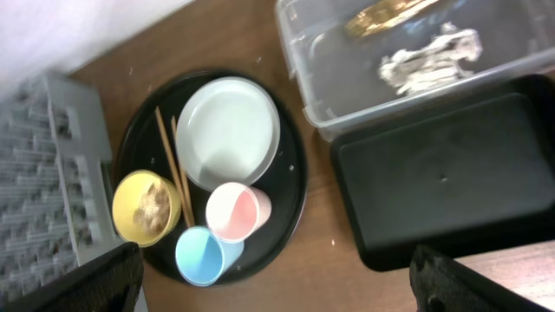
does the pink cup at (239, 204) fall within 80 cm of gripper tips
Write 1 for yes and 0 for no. 1
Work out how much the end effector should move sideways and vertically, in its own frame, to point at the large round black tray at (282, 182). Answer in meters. To center the large round black tray at (282, 182) on the tool axis, the gripper moves 0.009 m to the right and 0.151 m down.
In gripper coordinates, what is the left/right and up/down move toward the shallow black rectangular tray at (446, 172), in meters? In gripper coordinates, pointing the fingers straight at the shallow black rectangular tray at (446, 172) calls for a shift of 0.228 m to the right and 0.106 m down.
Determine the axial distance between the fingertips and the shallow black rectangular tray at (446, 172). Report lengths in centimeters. Depth-wise, along the approach, the shallow black rectangular tray at (446, 172) lies in front of the fingers by 26.2 cm.
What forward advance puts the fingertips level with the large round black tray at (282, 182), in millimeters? Projected onto the approach axis, the distance from the fingertips to the large round black tray at (282, 182) comes to 313 mm.
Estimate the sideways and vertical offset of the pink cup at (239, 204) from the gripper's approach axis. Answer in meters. In the end effector's frame, pointing the fingers straight at the pink cup at (239, 204) calls for a shift of 0.053 m to the left and 0.165 m down.
